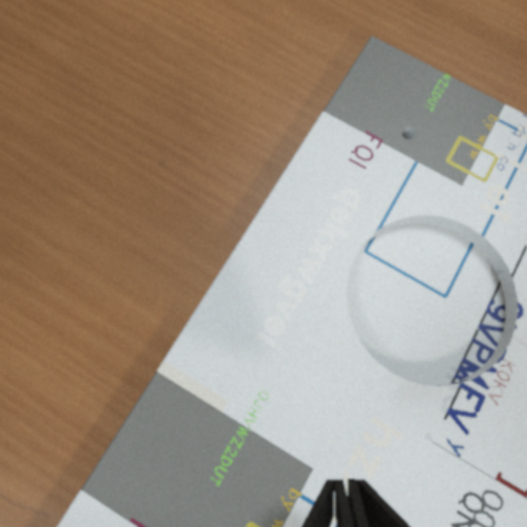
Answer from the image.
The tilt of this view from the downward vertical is 14°.
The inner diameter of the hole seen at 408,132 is 0.4 cm.
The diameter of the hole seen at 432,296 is 4.9 cm.
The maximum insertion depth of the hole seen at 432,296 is 0.8 cm.
